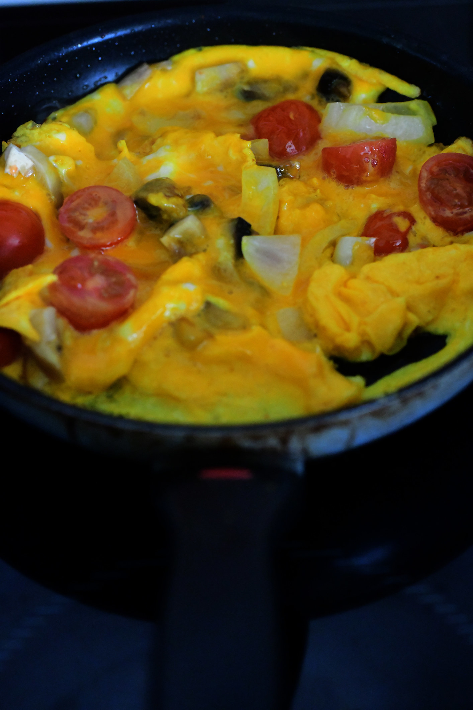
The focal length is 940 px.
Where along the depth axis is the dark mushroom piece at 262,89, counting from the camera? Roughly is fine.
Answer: 38 cm
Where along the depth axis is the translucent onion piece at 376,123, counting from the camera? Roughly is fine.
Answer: 36 cm
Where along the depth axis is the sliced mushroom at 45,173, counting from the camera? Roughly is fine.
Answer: 33 cm
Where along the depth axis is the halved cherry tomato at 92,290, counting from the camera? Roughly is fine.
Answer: 29 cm
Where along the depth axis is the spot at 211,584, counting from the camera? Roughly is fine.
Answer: 24 cm
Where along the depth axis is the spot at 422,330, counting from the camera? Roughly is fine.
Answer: 30 cm
